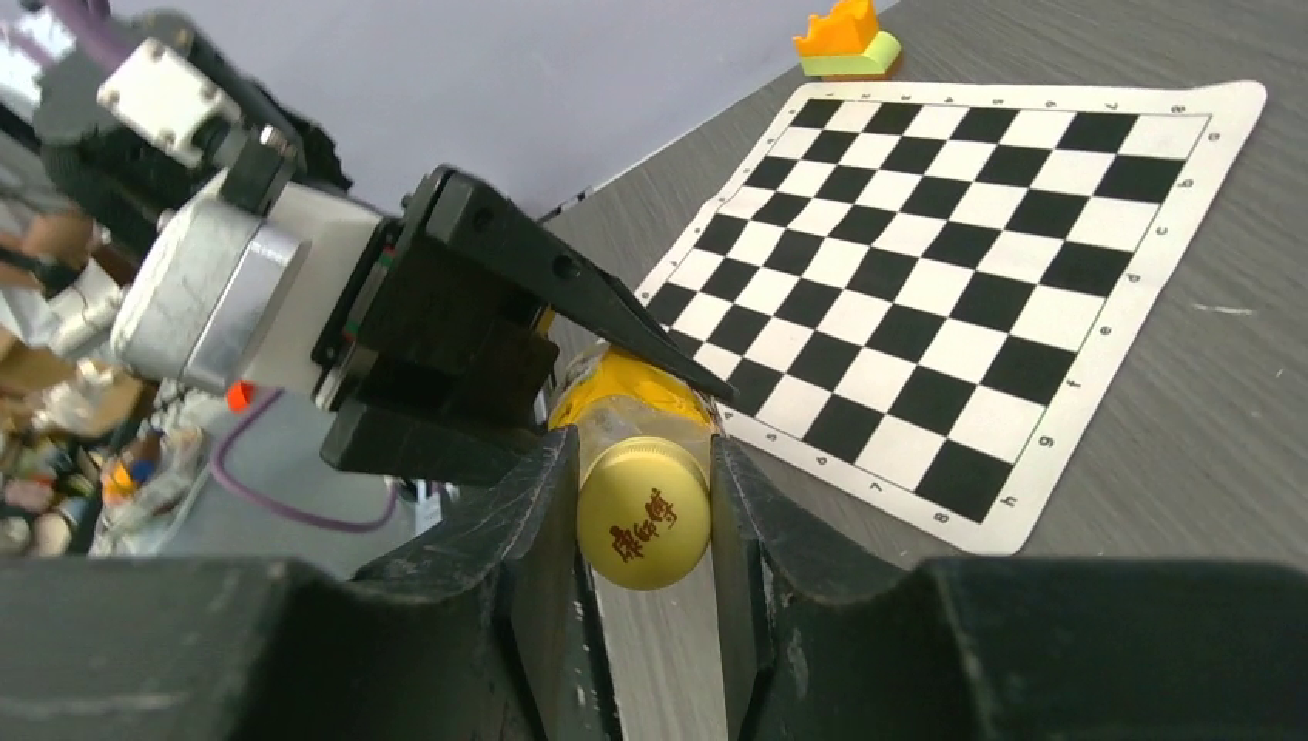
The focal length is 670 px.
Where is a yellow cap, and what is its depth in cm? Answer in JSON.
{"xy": [642, 502], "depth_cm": 13.4}
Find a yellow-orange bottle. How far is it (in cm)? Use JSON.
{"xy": [628, 541], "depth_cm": 13.4}
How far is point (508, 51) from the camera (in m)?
0.646
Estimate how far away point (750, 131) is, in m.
0.608
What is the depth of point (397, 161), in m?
0.694
